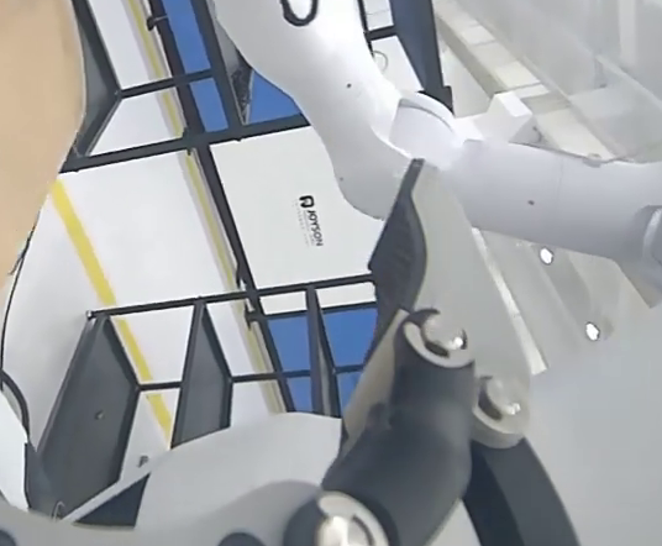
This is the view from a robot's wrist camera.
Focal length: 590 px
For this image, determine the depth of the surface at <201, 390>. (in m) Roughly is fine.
That's 1.72m.
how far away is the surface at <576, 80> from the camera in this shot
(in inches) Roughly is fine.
It's about 215in away.
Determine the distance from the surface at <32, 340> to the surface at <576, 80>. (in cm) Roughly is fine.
It's about 511cm.
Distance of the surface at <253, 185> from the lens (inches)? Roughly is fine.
136in, roughly.
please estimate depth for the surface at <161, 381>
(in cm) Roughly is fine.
Around 244cm.
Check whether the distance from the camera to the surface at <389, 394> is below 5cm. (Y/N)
N
